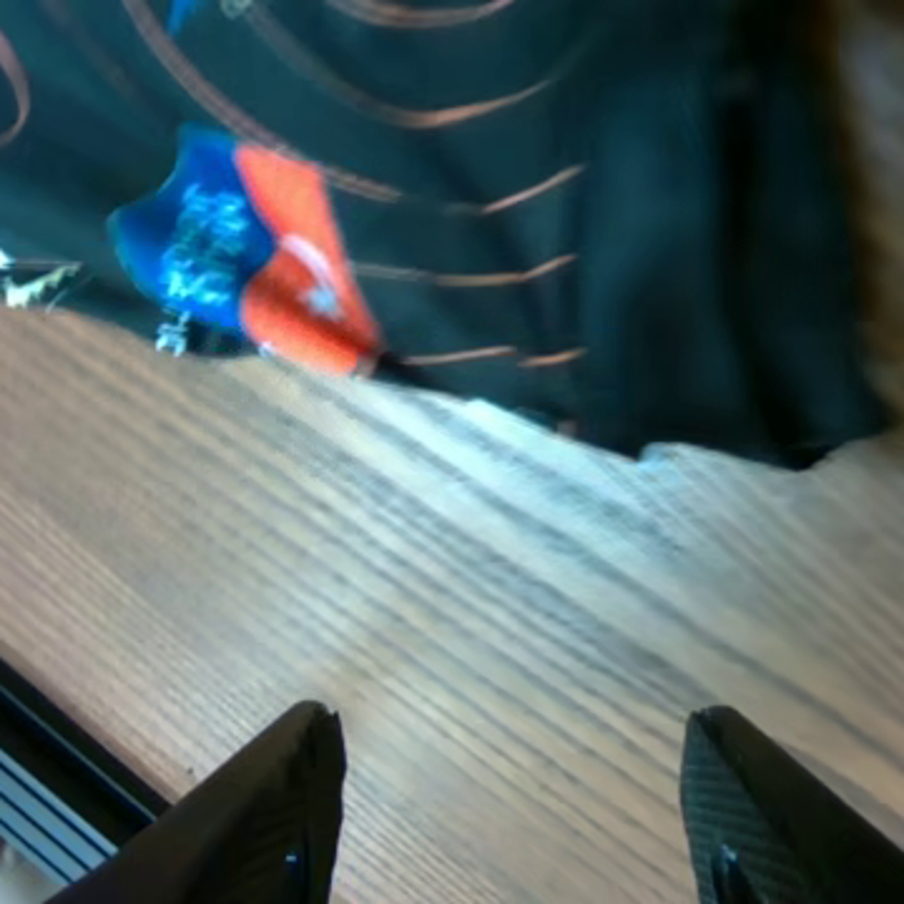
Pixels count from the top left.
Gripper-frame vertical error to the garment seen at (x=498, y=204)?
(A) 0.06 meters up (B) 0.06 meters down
(A)

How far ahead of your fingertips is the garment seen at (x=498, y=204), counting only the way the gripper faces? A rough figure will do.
0.03 meters

